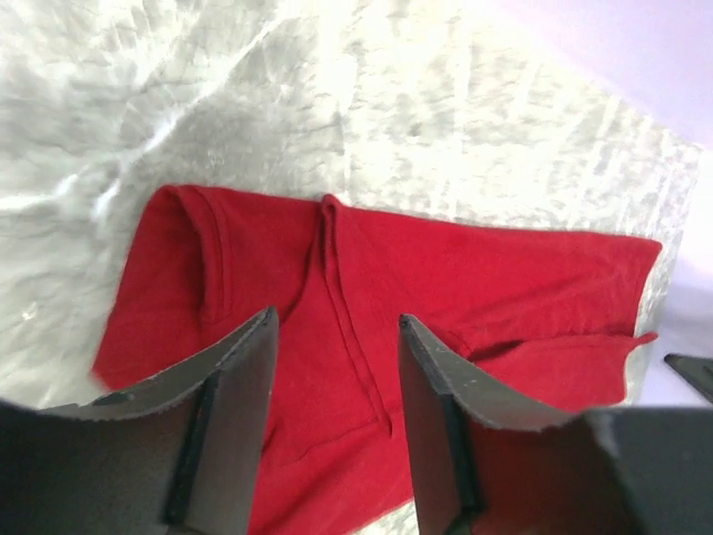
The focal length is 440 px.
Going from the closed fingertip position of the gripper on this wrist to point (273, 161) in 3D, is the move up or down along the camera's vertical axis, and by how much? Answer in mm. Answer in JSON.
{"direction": "up", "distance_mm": 77}

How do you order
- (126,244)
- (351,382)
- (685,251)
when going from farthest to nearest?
(685,251)
(351,382)
(126,244)

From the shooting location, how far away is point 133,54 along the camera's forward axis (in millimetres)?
186

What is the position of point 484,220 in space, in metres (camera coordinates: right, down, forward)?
(0.106, -0.041, 0.357)

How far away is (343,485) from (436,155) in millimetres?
244

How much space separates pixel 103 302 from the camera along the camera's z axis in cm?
20.1

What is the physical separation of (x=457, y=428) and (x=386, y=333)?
0.239m

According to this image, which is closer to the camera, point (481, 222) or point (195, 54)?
point (195, 54)

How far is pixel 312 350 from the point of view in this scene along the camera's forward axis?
0.893ft

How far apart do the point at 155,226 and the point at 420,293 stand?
0.188m

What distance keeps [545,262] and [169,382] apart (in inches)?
15.71

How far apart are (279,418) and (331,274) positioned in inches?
3.70

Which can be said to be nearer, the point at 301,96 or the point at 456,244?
the point at 301,96

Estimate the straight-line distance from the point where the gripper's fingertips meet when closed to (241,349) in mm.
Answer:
49

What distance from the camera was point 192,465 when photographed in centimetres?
7.4

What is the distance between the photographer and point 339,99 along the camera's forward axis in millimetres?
252

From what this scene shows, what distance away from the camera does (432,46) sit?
0.284m

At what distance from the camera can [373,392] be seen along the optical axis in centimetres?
30.9

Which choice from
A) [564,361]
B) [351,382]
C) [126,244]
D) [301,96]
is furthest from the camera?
[564,361]

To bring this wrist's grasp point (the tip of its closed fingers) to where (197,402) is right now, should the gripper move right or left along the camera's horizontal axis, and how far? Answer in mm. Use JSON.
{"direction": "left", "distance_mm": 22}

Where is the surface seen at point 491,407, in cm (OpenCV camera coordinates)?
(2.3, 2.3, 7.3)

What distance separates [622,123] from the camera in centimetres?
46.5

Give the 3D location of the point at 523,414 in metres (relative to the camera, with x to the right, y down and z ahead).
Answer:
(0.027, 0.023, 0.068)

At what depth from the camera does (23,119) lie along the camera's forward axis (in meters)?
0.170

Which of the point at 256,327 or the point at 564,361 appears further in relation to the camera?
the point at 564,361

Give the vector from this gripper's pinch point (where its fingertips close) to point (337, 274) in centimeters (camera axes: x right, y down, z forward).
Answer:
(-0.5, -1.5, 12.1)

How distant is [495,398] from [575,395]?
526mm
